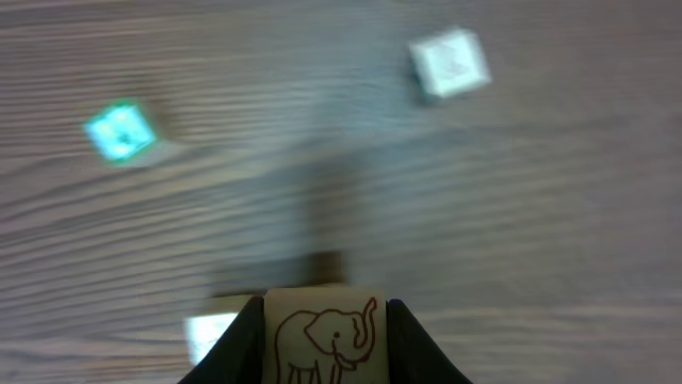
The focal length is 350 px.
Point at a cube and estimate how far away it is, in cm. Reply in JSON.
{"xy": [449, 59], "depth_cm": 18.2}
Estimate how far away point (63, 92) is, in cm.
21.5
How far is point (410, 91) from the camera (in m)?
0.214
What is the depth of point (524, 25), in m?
0.211
